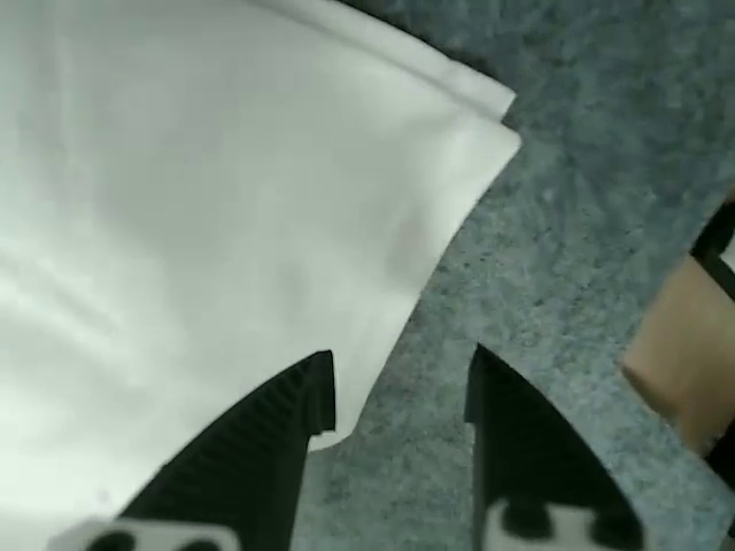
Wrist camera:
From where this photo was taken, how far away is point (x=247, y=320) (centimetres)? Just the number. 16.1
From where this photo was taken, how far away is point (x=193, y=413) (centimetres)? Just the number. 17.7
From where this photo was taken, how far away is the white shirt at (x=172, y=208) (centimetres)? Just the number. 14.4
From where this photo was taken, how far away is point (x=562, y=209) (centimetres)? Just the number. 14.7
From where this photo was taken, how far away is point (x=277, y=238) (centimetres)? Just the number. 14.9
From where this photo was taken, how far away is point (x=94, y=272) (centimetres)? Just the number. 15.3
